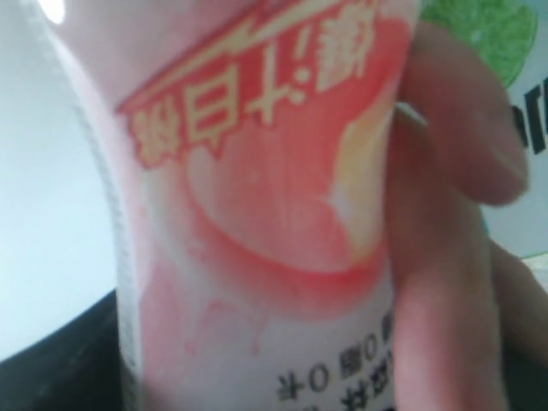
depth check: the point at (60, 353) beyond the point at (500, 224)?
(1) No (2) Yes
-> 1
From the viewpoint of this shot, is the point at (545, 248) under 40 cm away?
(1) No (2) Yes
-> 2
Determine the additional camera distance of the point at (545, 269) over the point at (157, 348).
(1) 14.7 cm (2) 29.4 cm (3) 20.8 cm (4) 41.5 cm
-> 1
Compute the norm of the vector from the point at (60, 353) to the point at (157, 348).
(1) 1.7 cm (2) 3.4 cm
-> 1
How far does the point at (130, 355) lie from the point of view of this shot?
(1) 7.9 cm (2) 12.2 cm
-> 1
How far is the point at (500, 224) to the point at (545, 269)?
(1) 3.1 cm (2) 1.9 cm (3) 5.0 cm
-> 1
